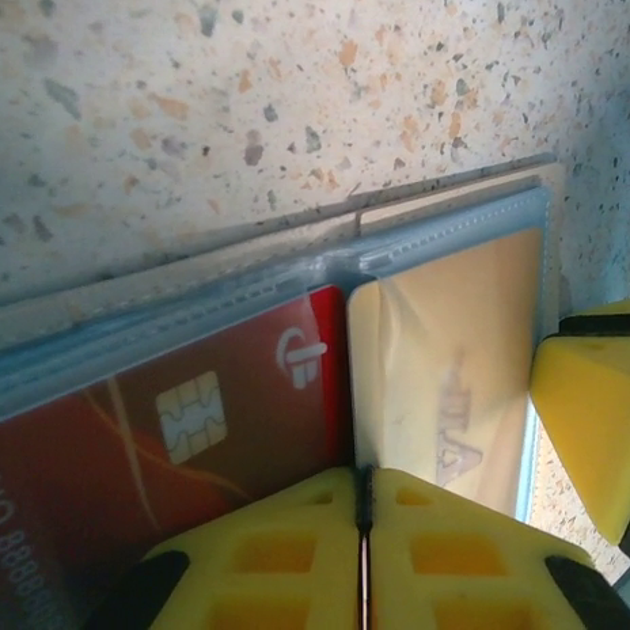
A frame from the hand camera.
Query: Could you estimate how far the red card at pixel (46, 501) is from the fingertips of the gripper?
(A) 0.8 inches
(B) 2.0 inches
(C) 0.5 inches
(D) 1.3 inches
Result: B
